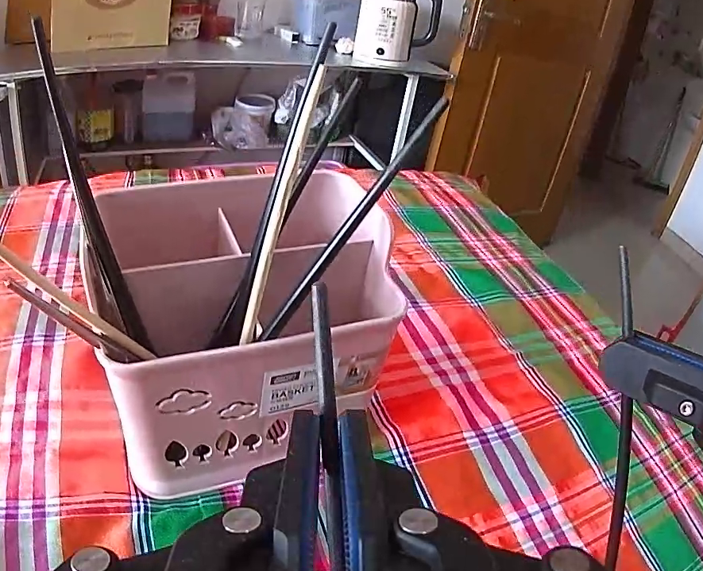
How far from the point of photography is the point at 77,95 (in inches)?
45.66

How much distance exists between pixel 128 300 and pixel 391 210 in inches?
15.21

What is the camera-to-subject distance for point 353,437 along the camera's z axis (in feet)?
0.342

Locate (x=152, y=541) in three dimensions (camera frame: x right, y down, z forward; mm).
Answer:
(-104, 135, 216)

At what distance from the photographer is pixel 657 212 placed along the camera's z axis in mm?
2976

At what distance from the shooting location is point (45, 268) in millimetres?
368

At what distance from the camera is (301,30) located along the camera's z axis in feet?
4.241

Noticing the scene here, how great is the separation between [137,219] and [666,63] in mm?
3990

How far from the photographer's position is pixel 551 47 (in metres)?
1.365

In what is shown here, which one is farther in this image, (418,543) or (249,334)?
(249,334)

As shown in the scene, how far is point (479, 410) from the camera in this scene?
1.099 feet

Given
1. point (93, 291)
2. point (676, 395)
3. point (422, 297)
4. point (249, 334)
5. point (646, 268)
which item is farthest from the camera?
point (646, 268)

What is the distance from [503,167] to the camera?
5.279 ft

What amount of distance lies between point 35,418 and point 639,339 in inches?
12.91

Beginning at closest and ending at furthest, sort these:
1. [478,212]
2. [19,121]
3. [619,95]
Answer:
[478,212], [19,121], [619,95]

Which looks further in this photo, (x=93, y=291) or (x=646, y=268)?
(x=646, y=268)

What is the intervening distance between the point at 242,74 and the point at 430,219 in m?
1.161

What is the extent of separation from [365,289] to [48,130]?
1.318m

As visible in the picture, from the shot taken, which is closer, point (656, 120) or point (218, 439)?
point (218, 439)

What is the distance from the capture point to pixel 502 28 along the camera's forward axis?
1.230 meters

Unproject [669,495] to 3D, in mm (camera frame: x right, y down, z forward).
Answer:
(245, 157, 290)

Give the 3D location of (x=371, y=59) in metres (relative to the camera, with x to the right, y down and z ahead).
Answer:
(0.054, -0.577, 1.153)

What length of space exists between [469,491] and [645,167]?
4001mm
